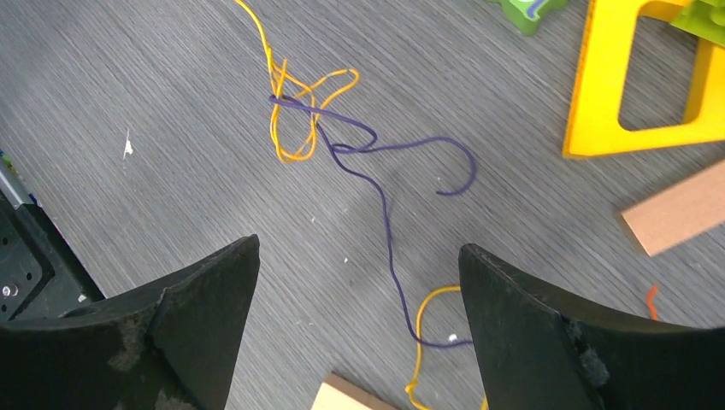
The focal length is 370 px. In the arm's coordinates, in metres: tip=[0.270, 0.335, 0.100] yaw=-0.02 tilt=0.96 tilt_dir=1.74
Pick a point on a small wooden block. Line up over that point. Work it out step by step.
Small wooden block: pixel (683, 211)
Spot straight below the gripper: (396, 240)
Offset right in the picture ≈ 0.147 m
Offset up in the picture ≈ 0.016 m
Picture right, in the arm's axes = (cos(yaw), sin(yaw)) = (cos(-0.02), sin(-0.02)) = (1.000, -0.020)
Picture up, in the arm's axes = (-sin(yaw), cos(yaw)) = (0.020, 1.000)
Move = offset right * picture right + offset up * picture up = 0.147 * (1.000, -0.020) + 0.016 * (0.020, 1.000) = (0.147, 0.013) m
Goal = tip + move = (0.270, 0.335) + (0.147, 0.013) = (0.417, 0.348) m
Distance to move = sqrt(0.147^2 + 0.013^2) = 0.148 m
Lined up before moving (within 0.02 m)? 0.148 >= 0.02, so no
